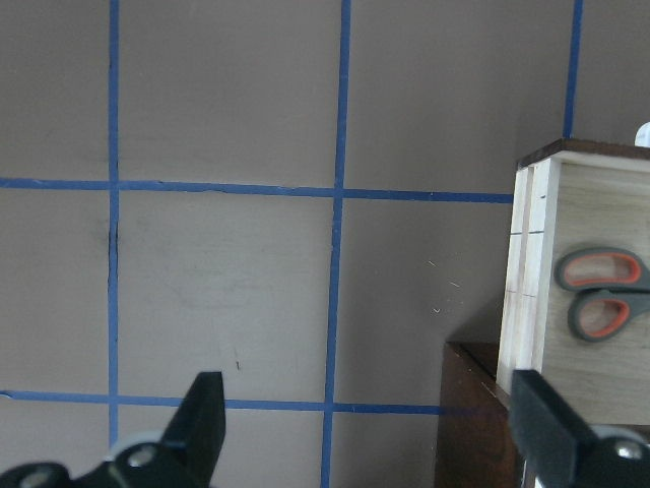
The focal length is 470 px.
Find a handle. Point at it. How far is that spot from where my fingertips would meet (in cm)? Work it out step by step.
Where the fingertips would meet: at (364, 413), depth ~ 16.0 cm
Handle: at (599, 314), depth ~ 40.1 cm
Ahead = object depth - fingertip depth = 40.1 - 16.0 = 24.1 cm
Right of the fingertips ~ 21.9 cm
Down from the fingertips ~ 0.3 cm
Straight-line distance = sqrt(ahead**2 + right**2 + down**2) = sqrt(24.1**2 + 21.9**2 + 0.3**2) = 32.6 cm
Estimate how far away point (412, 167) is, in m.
0.51
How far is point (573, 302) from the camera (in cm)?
40.3
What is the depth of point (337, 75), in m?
0.50
